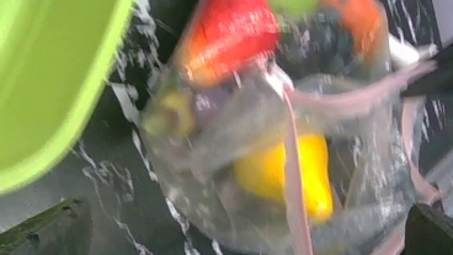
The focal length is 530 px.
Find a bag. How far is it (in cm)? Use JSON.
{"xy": [280, 128], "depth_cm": 27.7}
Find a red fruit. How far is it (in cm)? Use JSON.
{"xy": [235, 28], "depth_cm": 33.6}
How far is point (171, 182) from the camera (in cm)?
37.2
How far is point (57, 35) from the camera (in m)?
0.283
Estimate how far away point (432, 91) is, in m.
0.339
